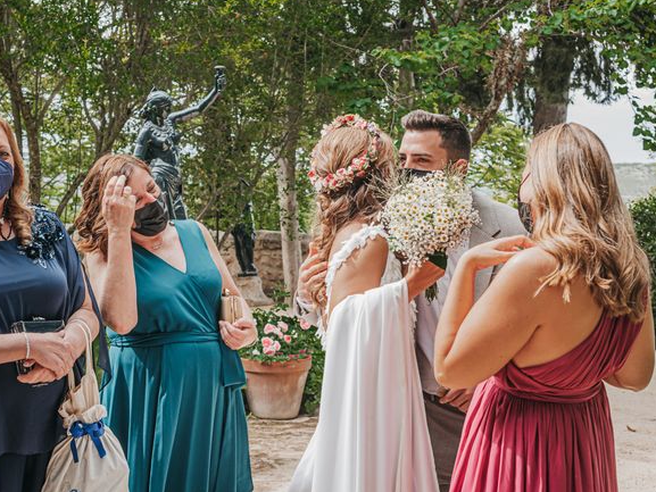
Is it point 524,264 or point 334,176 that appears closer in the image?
point 524,264

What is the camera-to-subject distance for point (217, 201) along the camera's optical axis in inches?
380

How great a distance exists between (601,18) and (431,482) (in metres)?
7.95

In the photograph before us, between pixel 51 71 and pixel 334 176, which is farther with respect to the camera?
pixel 51 71

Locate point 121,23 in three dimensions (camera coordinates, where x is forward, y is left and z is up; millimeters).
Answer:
(8002, 2140, 2305)

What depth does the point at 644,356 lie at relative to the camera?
2.33m

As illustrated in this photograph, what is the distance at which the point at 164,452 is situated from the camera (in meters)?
3.18

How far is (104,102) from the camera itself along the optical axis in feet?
27.0

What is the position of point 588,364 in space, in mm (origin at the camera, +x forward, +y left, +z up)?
(2134, -720, -327)

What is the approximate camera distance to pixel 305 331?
7.70m

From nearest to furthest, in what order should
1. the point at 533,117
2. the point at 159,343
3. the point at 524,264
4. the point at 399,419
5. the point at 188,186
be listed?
the point at 524,264 → the point at 399,419 → the point at 159,343 → the point at 188,186 → the point at 533,117

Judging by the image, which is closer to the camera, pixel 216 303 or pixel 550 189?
pixel 550 189

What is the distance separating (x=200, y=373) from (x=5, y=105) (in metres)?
7.99

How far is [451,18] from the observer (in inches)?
420

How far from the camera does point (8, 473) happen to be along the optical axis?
2.53 meters

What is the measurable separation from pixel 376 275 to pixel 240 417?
1.17 m

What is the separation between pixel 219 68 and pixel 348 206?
9.82 ft

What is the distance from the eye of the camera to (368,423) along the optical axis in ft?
8.40

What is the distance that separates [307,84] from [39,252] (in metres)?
8.10

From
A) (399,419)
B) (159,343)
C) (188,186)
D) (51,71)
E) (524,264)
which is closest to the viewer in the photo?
(524,264)

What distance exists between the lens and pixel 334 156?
113 inches

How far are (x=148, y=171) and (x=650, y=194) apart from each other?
12.3 meters

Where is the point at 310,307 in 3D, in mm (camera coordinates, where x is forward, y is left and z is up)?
(3178, 70, -252)
